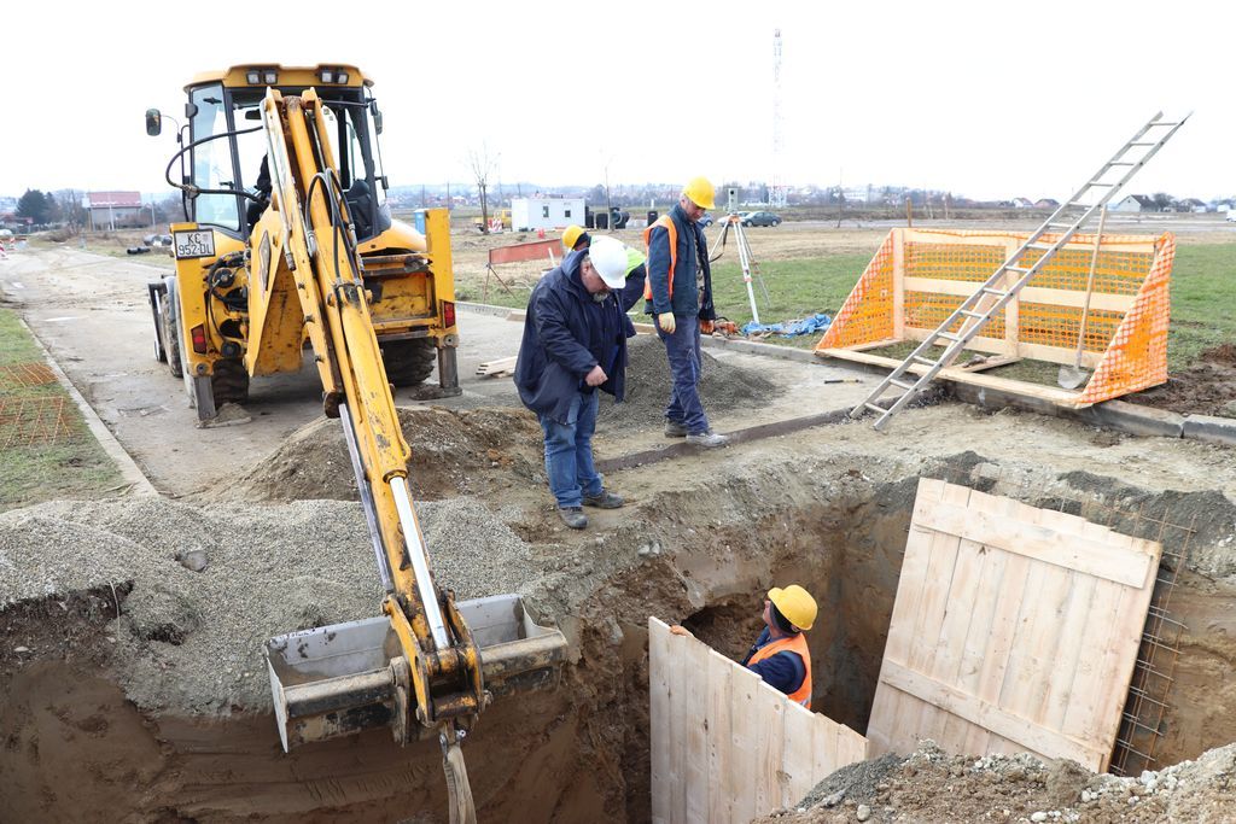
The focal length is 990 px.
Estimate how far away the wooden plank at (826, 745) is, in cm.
492.6
